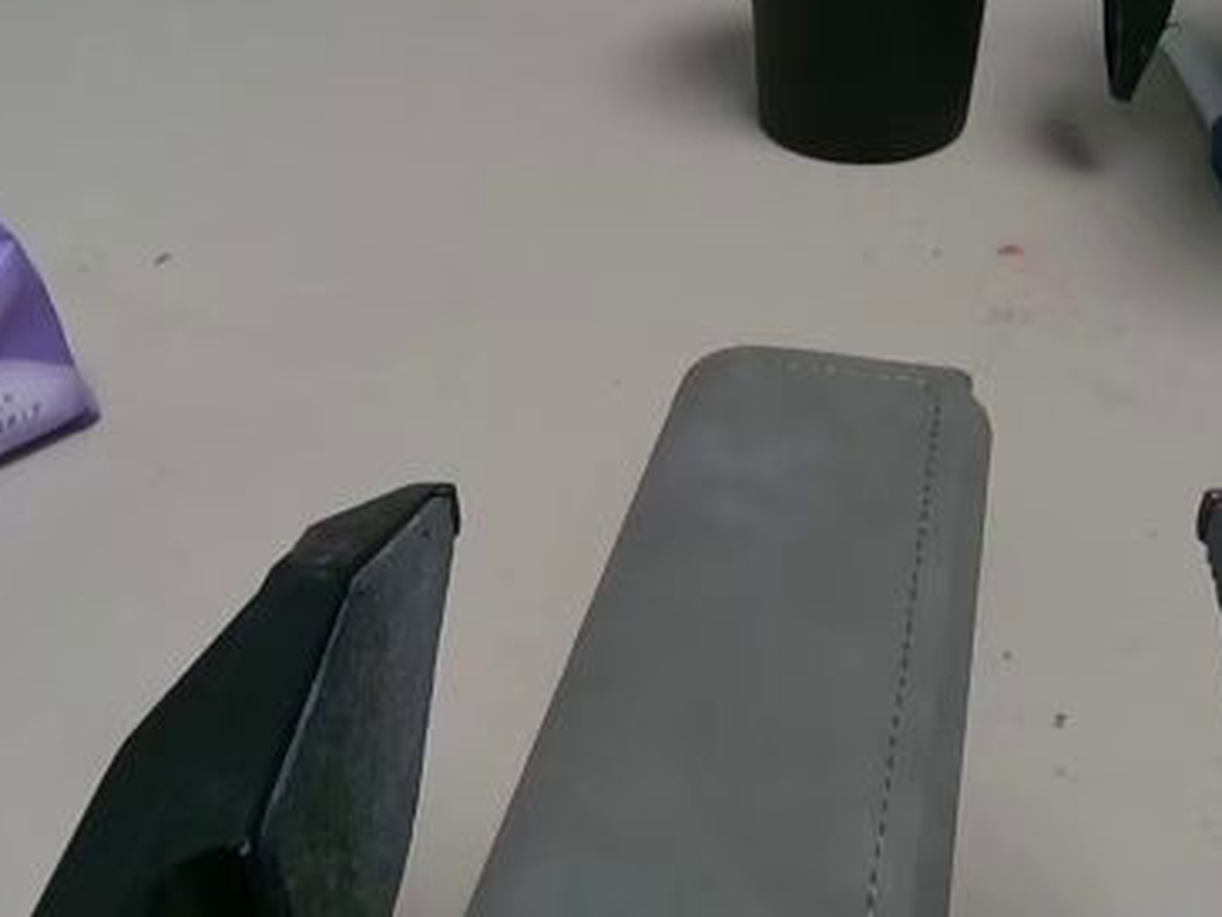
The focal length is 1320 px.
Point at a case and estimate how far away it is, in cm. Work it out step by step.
Position in the image: (753, 717)
Endpoints: (542, 729), (949, 895)
Apparent span = sqrt((949 - 542)^2 + (895 - 729)^2) = 440 px
Physical span: about 6.1 cm
Depth = focal length * physical span / apparent span = 1320 * 6.1 / 440 = 18.3 cm
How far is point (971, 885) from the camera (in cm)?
19.0
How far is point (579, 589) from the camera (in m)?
0.238
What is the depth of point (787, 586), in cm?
20.4
